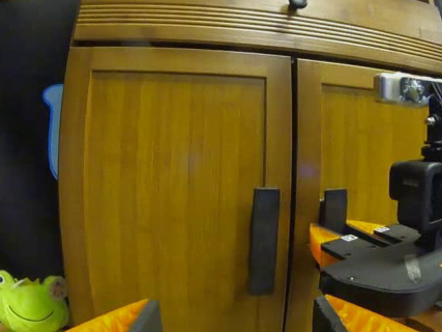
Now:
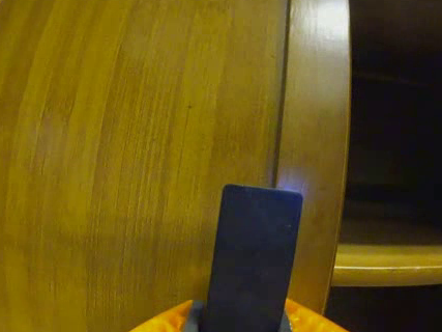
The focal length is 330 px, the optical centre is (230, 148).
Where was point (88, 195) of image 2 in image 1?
[185, 194]
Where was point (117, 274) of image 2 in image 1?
[202, 227]
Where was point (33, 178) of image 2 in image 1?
[153, 191]
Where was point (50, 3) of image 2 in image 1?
[138, 95]
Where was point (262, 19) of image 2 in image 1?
[253, 110]
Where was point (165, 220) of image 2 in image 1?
[222, 200]
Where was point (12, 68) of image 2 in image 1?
[125, 135]
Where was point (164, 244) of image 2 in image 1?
[222, 210]
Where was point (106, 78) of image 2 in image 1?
[185, 141]
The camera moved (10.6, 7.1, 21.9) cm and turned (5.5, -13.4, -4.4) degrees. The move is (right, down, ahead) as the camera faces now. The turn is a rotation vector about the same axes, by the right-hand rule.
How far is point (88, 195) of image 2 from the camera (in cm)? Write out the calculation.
In image 1: (185, 194)
Lens distortion: too large to triangulate
Estimated depth ≈ 16.2 cm
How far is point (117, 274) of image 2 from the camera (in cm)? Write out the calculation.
In image 1: (202, 227)
Lens distortion: too large to triangulate
Estimated depth ≈ 15.6 cm
